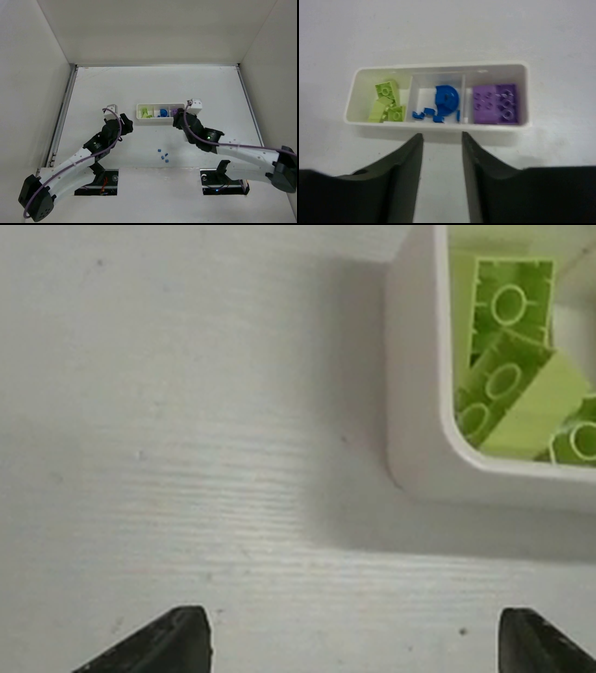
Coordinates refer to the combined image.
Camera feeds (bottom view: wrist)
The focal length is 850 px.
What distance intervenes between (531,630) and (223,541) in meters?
0.15

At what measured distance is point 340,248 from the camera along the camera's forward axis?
299mm

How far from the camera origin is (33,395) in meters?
0.26

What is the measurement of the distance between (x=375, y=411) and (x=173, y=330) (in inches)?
2.72

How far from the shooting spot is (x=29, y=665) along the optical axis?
0.23 meters

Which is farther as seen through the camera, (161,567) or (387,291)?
(387,291)

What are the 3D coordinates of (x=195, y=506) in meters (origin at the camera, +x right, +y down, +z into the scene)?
(-0.030, 0.018, 0.260)

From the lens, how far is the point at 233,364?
0.906 ft

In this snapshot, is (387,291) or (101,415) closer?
(101,415)

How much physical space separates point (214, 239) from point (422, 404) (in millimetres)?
94

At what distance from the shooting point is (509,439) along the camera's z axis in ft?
0.84

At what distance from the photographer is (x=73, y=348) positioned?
26.3 cm

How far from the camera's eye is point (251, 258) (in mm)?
288

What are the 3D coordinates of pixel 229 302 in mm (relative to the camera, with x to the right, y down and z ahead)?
(-21, -46, 282)

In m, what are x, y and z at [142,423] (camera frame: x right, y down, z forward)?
(-0.046, -0.007, 0.262)

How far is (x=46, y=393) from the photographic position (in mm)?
257

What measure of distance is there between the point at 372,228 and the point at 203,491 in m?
0.11

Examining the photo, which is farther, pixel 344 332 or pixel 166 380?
pixel 344 332

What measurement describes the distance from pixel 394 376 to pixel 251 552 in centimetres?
7.3

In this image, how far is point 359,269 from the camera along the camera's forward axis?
299 millimetres
